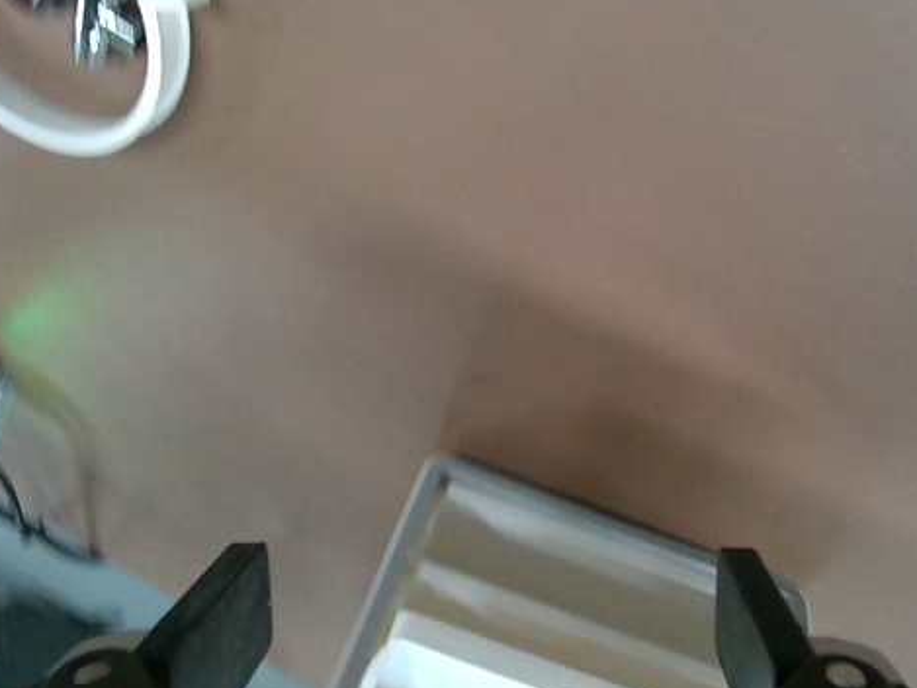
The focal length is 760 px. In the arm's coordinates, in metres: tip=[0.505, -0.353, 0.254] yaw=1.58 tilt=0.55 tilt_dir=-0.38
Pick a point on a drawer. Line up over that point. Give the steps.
Drawer: pixel (554, 511)
Where the gripper would land: (633, 139)
Error right in the picture ~ -0.040 m
Error up in the picture ~ -0.271 m
Picture right, in the arm's axes = (cos(yaw), sin(yaw)) = (cos(1.58), sin(1.58)) = (-0.009, 1.000)
Picture up, in the arm's axes = (-sin(yaw), cos(yaw)) = (-1.000, -0.009)
Move = error right * picture right + error up * picture up = -0.040 * (-0.009, 1.000) + (-0.271) * (-1.000, -0.009) = (0.271, -0.038) m
Goal = tip + move = (0.505, -0.353) + (0.271, -0.038) = (0.776, -0.391) m
Distance to move = sqrt(0.271**2 + (-0.038)**2) = 0.274 m
Lined up before moving (within 0.02 m)? 0.274 >= 0.02, so no
